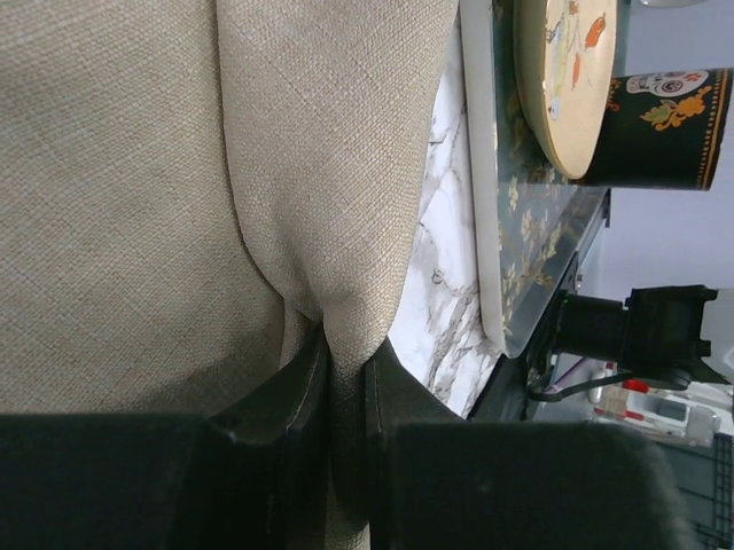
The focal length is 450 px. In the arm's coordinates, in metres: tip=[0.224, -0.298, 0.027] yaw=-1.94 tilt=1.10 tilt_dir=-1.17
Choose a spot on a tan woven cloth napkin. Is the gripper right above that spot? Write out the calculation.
Tan woven cloth napkin: at (139, 304)
Where the gripper would land: (312, 328)
Error right in the picture ≈ -0.061 m
Error up in the picture ≈ 0.021 m
Picture right, in the arm's axes = (cos(yaw), sin(yaw)) = (cos(-1.94), sin(-1.94)) = (-0.361, -0.933)
Picture up, in the arm's axes = (-sin(yaw), cos(yaw)) = (0.933, -0.361)
Move = error right × picture right + error up × picture up = -0.061 × (-0.361, -0.933) + 0.021 × (0.933, -0.361) = (0.042, 0.049) m
Target = tip + move = (0.224, -0.298) + (0.042, 0.049) = (0.266, -0.249) m
Distance to move = √(0.042² + 0.049²) = 0.065 m
Lined up (within 0.02 m)? 0.065 ≥ 0.02, so no
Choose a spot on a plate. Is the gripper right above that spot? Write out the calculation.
Plate: at (564, 37)
Where the gripper would land: (312, 328)
Error right in the picture ≈ 0.246 m
Error up in the picture ≈ 0.152 m
Picture right, in the arm's axes = (cos(yaw), sin(yaw)) = (cos(-1.94), sin(-1.94)) = (-0.361, -0.933)
Picture up, in the arm's axes = (-sin(yaw), cos(yaw)) = (0.933, -0.361)
Move = error right × picture right + error up × picture up = 0.246 × (-0.361, -0.933) + 0.152 × (0.933, -0.361) = (0.053, -0.284) m
Target = tip + move = (0.224, -0.298) + (0.053, -0.284) = (0.277, -0.582) m
Distance to move = √(0.053² + (-0.284)²) = 0.289 m
Lined up (within 0.02 m)? 0.289 ≥ 0.02, so no
